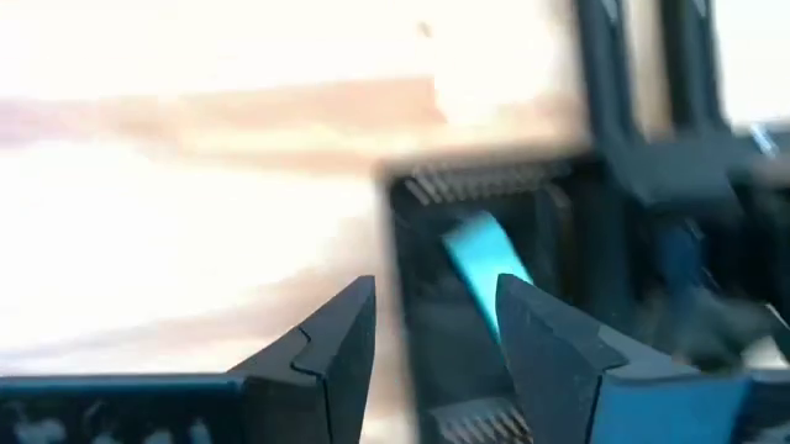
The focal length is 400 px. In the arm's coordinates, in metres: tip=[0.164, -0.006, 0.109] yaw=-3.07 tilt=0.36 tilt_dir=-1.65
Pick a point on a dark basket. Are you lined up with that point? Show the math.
Dark basket: at (407, 247)
Where the gripper would land: (407, 253)
Offset right in the picture ≈ -0.001 m
Offset up in the picture ≈ 0.004 m
Picture right, in the arm's axes = (cos(yaw), sin(yaw)) = (cos(-3.07), sin(-3.07)) = (-0.997, -0.072)
Picture up, in the arm's axes = (-sin(yaw), cos(yaw)) = (0.072, -0.997)
Move = offset right × picture right + offset up × picture up = -0.001 × (-0.997, -0.072) + 0.004 × (0.072, -0.997) = (0.001, -0.004) m
Goal = tip + move = (0.164, -0.006) + (0.001, -0.004) = (0.165, -0.010) m
Distance to move = √(0.001² + (-0.004)²) = 0.004 m
Lined up (within 0.02 m)? 0.004 < 0.02, so yes
